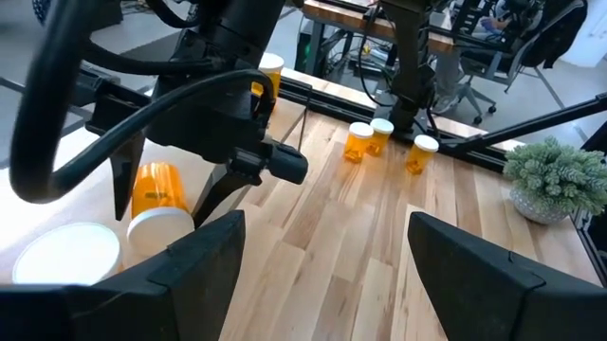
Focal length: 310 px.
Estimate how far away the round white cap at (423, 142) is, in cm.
57.0
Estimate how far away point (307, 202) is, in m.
0.50
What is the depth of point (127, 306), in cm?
4.5
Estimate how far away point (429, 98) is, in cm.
61.8
